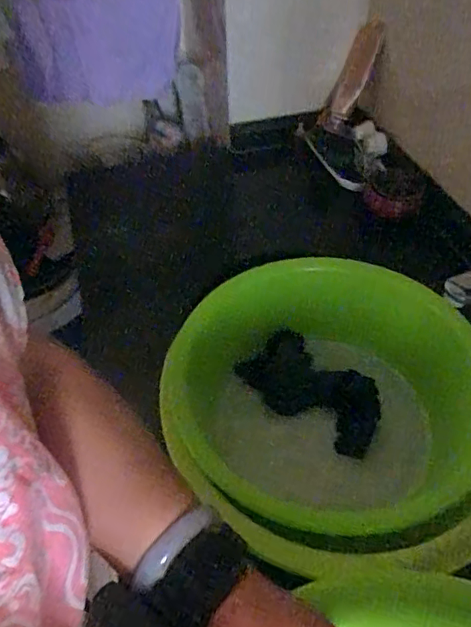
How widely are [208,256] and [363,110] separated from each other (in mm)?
479

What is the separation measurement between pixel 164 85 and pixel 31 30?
27.4 centimetres

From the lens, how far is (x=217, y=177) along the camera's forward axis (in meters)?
1.113

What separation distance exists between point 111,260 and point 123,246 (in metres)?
0.045

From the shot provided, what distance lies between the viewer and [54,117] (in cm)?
112.0

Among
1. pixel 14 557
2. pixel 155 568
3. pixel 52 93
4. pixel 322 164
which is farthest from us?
pixel 52 93

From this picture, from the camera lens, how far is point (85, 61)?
106.4cm

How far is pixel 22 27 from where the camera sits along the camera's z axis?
40.71 inches

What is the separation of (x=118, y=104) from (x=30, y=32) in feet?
0.669

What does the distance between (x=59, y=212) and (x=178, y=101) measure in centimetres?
37.7

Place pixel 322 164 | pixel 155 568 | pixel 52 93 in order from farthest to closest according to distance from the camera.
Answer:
pixel 52 93
pixel 322 164
pixel 155 568

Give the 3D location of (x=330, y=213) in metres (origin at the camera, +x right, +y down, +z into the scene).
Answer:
(0.193, -0.204, 1.069)

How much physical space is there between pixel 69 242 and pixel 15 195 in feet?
0.498

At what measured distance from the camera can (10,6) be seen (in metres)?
1.016

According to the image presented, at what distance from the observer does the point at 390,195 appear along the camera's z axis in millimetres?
885

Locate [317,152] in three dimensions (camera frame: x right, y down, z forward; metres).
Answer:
(0.151, -0.296, 0.970)

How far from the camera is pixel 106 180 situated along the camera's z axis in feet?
3.853

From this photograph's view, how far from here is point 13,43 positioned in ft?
3.446

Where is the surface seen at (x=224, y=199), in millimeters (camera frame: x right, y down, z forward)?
(-23, -244, 1130)

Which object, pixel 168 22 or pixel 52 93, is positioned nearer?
pixel 168 22

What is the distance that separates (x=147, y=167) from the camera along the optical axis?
115.6cm

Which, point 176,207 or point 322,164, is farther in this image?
point 176,207
